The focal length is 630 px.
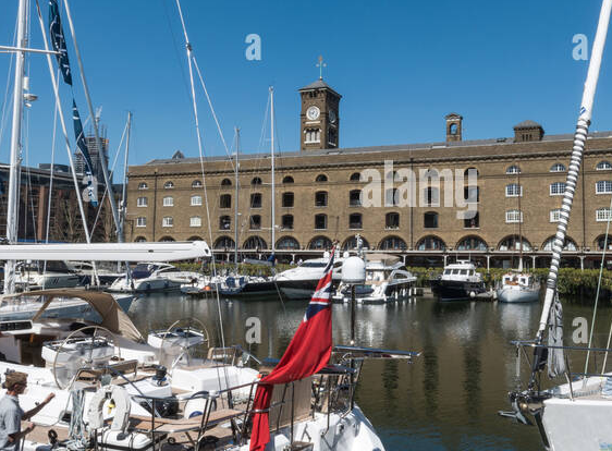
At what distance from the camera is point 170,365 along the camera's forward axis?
10.6m

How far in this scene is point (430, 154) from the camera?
60.7m

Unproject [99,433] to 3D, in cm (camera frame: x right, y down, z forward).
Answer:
(-231, 243, 784)

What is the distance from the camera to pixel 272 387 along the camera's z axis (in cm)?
758

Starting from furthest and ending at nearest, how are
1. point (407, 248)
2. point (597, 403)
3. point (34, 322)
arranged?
point (407, 248) → point (34, 322) → point (597, 403)

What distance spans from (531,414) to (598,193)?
51046 mm

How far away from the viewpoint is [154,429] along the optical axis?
765 centimetres

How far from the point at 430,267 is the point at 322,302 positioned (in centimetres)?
5330

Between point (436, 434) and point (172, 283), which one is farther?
point (172, 283)

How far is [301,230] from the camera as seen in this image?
66500 millimetres

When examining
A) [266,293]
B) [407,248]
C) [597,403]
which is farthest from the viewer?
[407,248]

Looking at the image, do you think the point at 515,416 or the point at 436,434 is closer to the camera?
the point at 515,416

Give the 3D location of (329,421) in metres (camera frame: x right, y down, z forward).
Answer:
(0.38, 2.65, 8.52)

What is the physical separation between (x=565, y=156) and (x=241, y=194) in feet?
110

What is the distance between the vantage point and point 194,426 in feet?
25.3

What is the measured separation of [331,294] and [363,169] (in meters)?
56.1

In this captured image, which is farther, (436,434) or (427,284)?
(427,284)

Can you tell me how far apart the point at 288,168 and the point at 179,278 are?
17818 mm

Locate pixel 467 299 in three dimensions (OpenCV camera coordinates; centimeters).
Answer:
(1188, 536, 4401)

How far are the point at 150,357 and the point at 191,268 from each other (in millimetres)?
52525

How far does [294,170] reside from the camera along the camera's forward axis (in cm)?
6710

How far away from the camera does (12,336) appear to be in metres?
11.6

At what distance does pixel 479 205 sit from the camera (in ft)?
192
